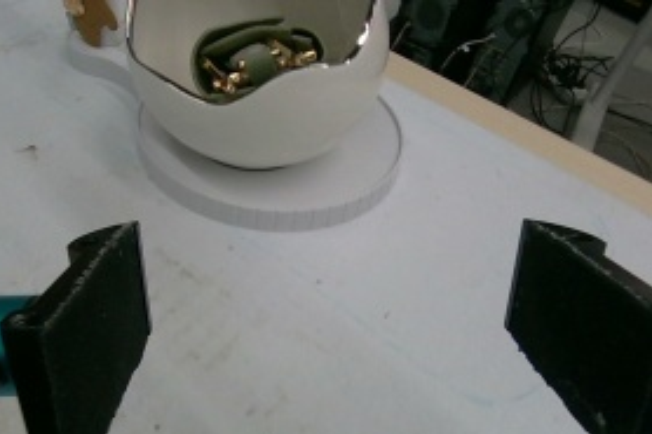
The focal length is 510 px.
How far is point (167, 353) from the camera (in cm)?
22.2
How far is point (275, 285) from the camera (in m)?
0.25
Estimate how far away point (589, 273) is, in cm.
8.6
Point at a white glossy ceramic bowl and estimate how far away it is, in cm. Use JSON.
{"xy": [280, 125], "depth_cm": 23.7}
